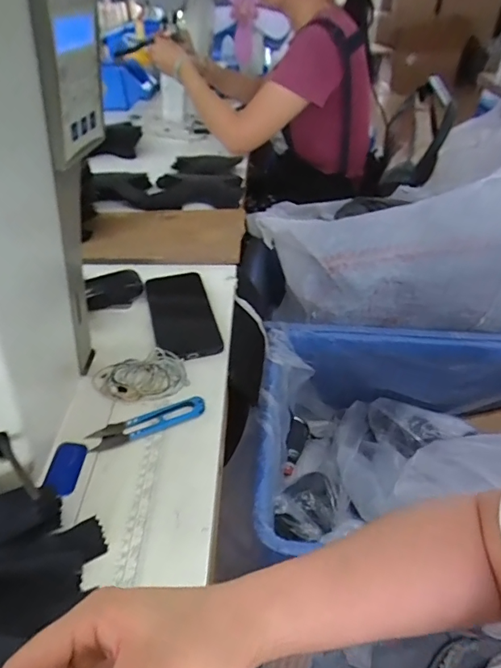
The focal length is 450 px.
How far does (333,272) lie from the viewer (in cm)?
87.3

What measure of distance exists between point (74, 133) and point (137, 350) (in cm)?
25.0

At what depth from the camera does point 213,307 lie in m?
0.584

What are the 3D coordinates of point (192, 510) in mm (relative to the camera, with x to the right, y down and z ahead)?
(-49, 150, 383)

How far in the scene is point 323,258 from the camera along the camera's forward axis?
88.8cm

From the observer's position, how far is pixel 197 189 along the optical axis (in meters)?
0.836

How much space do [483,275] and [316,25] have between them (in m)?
0.677

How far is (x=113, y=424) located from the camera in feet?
1.481

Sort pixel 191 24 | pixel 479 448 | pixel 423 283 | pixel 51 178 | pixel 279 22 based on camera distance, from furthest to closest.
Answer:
pixel 279 22, pixel 191 24, pixel 423 283, pixel 479 448, pixel 51 178

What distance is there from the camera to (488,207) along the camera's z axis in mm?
864

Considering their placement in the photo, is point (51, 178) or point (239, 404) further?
point (239, 404)

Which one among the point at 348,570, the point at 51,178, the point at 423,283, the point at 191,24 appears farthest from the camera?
the point at 191,24

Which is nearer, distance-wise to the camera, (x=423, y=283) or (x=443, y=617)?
(x=443, y=617)

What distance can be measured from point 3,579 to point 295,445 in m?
0.654

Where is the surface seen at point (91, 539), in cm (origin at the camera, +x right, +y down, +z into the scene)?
(-12.5, 16.2, 35.5)

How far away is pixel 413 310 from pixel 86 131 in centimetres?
66.2

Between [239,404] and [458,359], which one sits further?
[458,359]

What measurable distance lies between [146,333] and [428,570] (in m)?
0.376

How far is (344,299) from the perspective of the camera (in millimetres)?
860

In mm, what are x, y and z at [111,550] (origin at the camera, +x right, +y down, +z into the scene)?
(-110, 171, 358)

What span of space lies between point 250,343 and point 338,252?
0.385m

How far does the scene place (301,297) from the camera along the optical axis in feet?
3.009

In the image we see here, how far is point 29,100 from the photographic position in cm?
30.5
